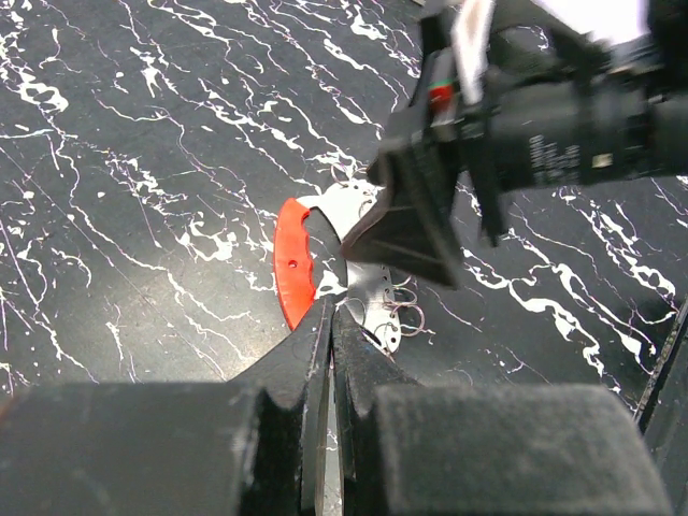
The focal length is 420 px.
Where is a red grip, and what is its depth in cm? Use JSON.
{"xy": [292, 255], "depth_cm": 31.8}
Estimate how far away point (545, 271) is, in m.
0.362
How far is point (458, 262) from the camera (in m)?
0.212
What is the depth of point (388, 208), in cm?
20.9
